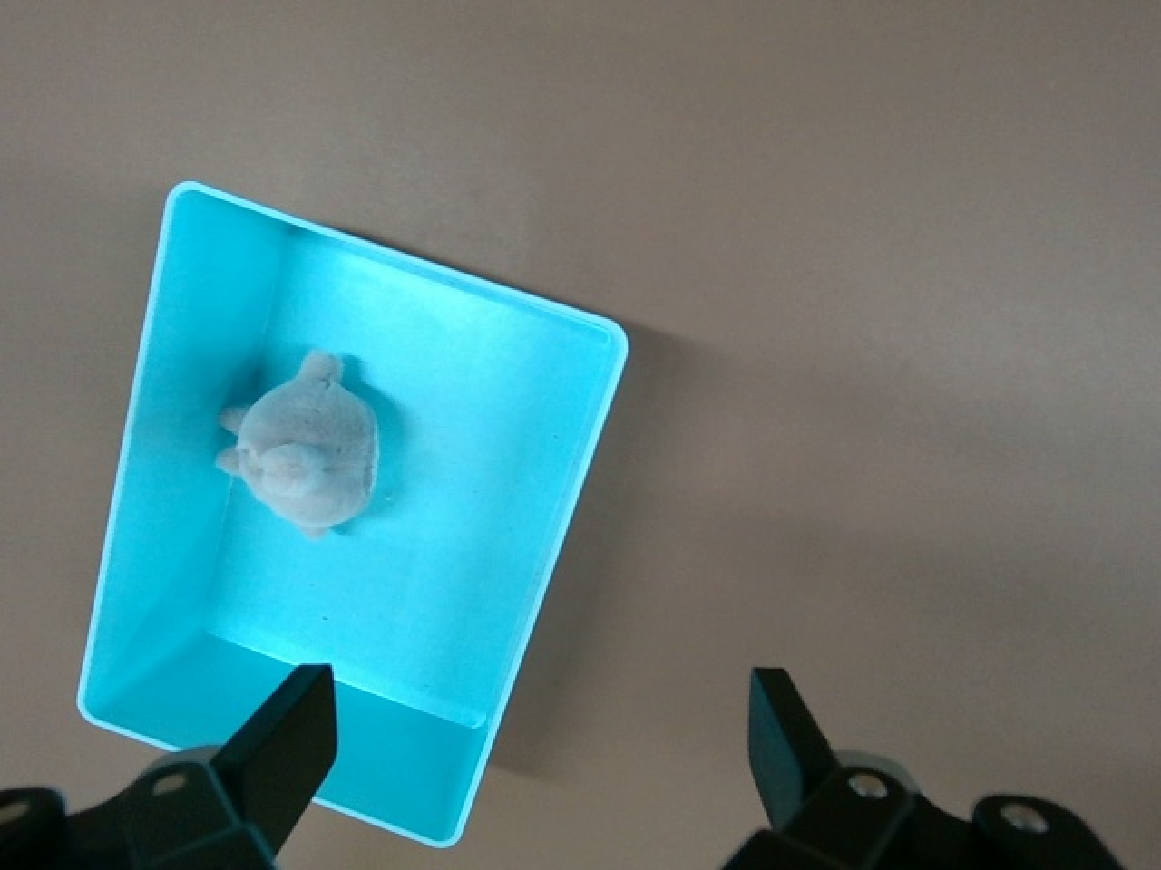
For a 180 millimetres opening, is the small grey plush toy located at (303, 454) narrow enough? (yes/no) Yes.
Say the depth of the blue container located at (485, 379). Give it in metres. Roughly 0.453 metres.
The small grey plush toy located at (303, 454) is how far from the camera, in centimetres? Looks like 37.8 centimetres.
